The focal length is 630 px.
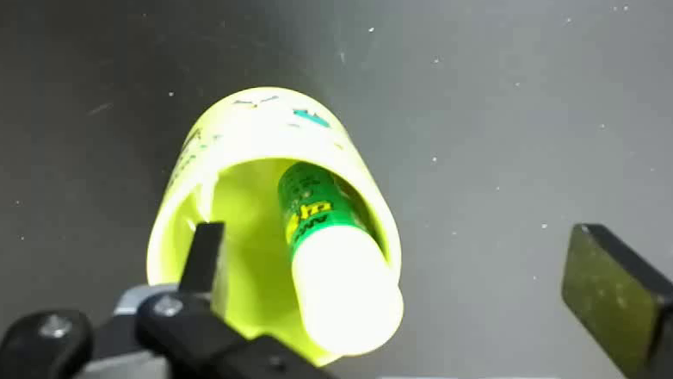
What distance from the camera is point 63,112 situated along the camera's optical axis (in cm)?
28.0

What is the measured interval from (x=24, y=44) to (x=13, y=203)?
0.255 feet

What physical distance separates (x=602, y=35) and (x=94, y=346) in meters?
0.270

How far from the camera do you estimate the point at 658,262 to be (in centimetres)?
34.8

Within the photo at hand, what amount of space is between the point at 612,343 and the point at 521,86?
7.08 inches

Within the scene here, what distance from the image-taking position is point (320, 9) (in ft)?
0.912

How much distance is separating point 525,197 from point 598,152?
0.040 metres

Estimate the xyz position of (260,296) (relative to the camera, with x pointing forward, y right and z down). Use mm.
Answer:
(275, -34, 47)

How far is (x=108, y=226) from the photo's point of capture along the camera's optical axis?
0.995ft

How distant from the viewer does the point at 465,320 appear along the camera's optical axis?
1.141 feet

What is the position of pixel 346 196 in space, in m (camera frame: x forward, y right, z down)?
(0.246, 0.003, 0.003)

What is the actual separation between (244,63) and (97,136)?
77 mm

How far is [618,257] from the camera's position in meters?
0.144

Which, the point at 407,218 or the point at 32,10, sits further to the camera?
the point at 407,218

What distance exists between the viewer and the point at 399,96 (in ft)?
0.975

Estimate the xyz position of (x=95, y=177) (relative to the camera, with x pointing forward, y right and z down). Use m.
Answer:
(0.293, -0.115, -0.006)

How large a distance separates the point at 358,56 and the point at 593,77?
111mm

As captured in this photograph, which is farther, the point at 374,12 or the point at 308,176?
the point at 374,12

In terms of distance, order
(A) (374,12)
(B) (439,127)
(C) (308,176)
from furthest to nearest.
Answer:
(B) (439,127) > (A) (374,12) > (C) (308,176)

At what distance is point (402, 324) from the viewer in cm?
34.5

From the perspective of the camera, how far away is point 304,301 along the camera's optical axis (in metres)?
0.195

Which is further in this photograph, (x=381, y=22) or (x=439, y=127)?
(x=439, y=127)

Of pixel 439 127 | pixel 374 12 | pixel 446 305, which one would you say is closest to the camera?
pixel 374 12
